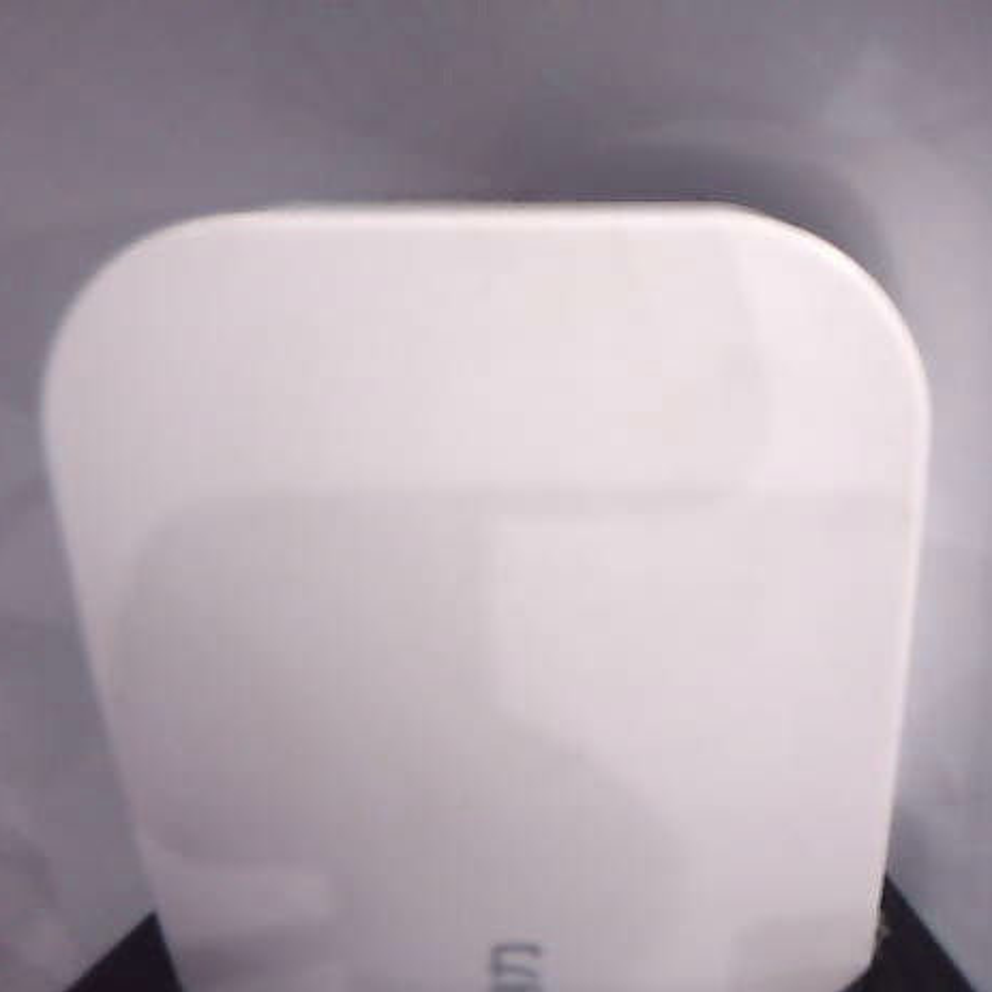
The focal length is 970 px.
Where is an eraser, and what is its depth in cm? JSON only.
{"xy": [502, 581], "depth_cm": 7.4}
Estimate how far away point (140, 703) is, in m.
0.076
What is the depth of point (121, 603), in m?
0.074
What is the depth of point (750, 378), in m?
0.070
